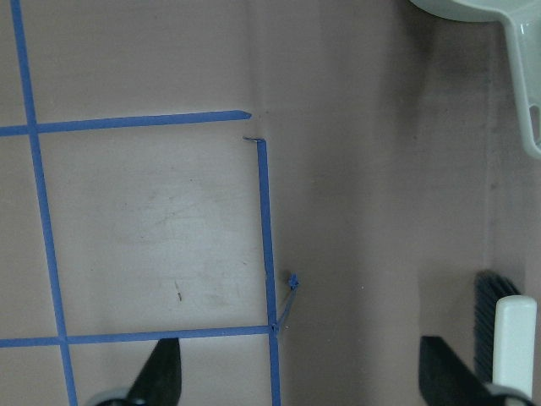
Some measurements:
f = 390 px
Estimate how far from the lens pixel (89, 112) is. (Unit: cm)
roughly 41.2 cm
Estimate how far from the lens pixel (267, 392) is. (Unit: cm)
roughly 45.7 cm
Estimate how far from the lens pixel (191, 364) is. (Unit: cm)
roughly 45.2 cm
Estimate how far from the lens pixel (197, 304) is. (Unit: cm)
roughly 44.2 cm
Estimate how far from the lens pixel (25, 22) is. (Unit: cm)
roughly 39.9 cm
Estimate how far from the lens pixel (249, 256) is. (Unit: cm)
roughly 43.3 cm
